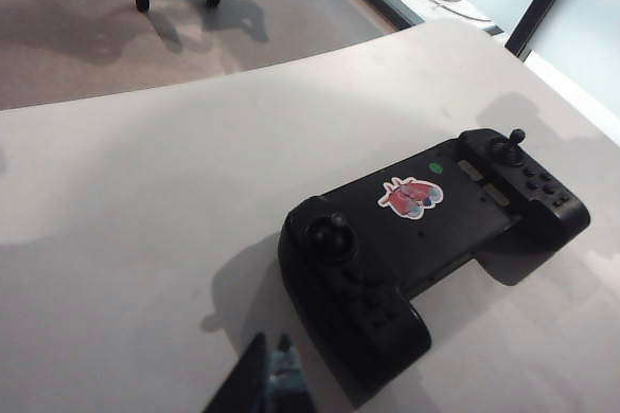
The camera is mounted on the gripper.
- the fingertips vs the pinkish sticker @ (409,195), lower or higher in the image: lower
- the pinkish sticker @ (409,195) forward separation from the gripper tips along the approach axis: 229 millimetres
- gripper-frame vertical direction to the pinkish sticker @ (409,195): down
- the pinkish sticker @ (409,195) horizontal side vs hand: right
